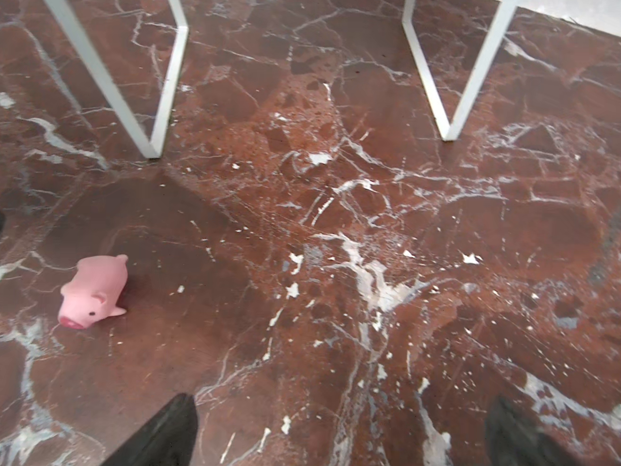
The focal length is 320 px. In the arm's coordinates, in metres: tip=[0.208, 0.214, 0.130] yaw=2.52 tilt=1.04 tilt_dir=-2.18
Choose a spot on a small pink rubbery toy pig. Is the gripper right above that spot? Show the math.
Small pink rubbery toy pig: at (90, 292)
Where the gripper would land: (336, 428)
Offset right in the image ~ -0.157 m
Offset up in the image ~ 0.070 m
Image right, in the arm's axes = (cos(yaw), sin(yaw)) = (cos(2.52), sin(2.52)) = (-0.813, 0.582)
Image up, in the arm's axes = (-sin(yaw), cos(yaw)) = (-0.582, -0.813)
Move = offset right * image right + offset up * image up = -0.157 * (-0.813, 0.582) + 0.070 * (-0.582, -0.813) = (0.087, -0.148) m
Goal = tip + move = (0.208, 0.214) + (0.087, -0.148) = (0.295, 0.066) m
Length of the move = sqrt(0.087**2 + (-0.148)**2) = 0.172 m
Lined up (within 0.02 m)? 0.172 >= 0.02, so no
